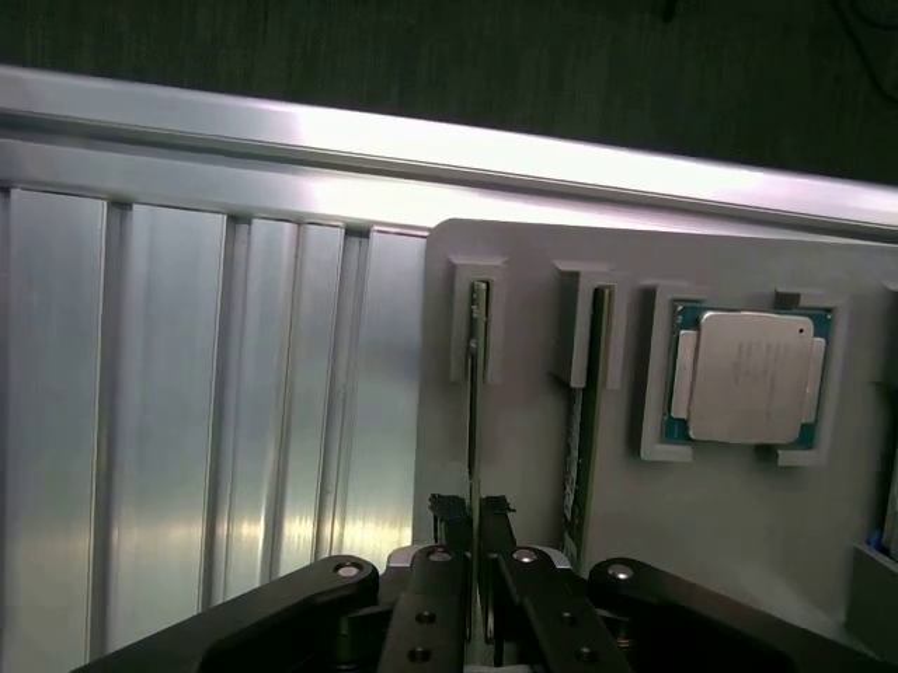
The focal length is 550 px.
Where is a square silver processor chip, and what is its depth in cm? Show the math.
Position in the image: (752, 358)
Endpoints: (745, 444), (756, 312)
Size in the image = √((756 − 745)² + (444 − 312)²) = 132 px
Physical size ≈ 4.3 cm
Distance from the camera = focal length × physical size ÷ size in the image = 550 × 4.3 ÷ 132 = 17.9 cm
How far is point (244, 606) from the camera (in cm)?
8.7
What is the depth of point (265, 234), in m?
0.18
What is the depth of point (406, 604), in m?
0.09
